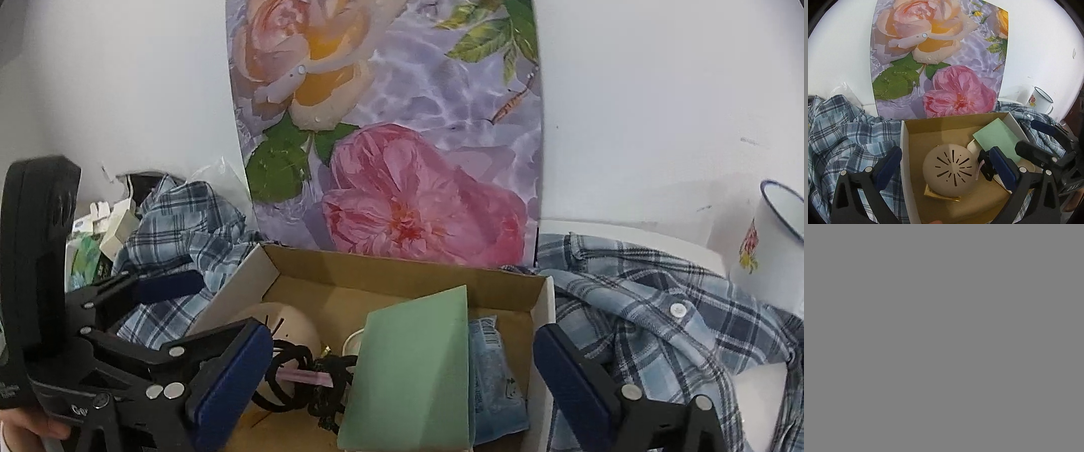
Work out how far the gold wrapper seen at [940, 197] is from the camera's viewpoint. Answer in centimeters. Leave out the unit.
11.2
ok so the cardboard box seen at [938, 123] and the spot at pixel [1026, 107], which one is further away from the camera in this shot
spot at pixel [1026, 107]
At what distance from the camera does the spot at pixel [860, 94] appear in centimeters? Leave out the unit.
22.4
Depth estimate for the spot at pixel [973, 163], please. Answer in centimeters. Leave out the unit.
13.8
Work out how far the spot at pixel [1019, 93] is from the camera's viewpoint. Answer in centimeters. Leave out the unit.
38.5
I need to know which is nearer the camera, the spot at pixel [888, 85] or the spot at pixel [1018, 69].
spot at pixel [888, 85]
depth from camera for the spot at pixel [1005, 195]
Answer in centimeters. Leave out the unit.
12.8
